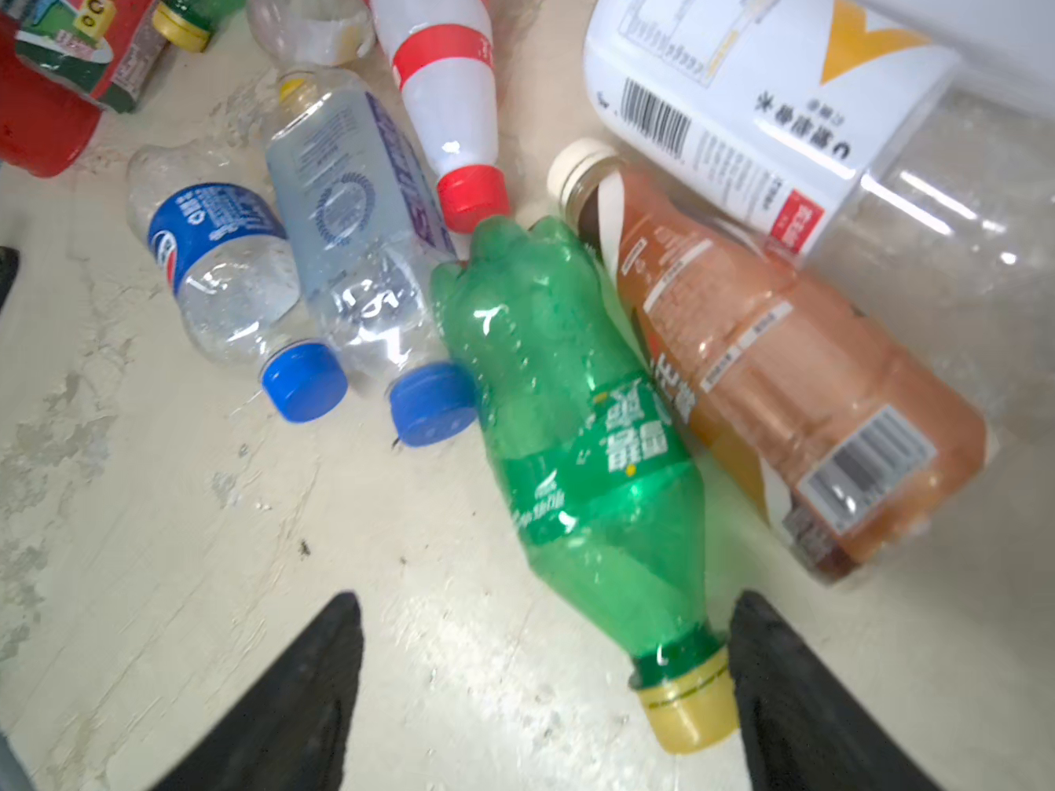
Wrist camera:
The yellow-capped green bottle seen at (585, 422) is approximately 56 mm in width.
The camera's distance to the yellow-capped green bottle seen at (585, 422) comes out to 153 mm.
The depth at the orange-brown tea bottle seen at (780, 372) is 136 mm.
The estimated depth of the white-labelled bottle seen at (741, 80) from the camera is 152 mm.
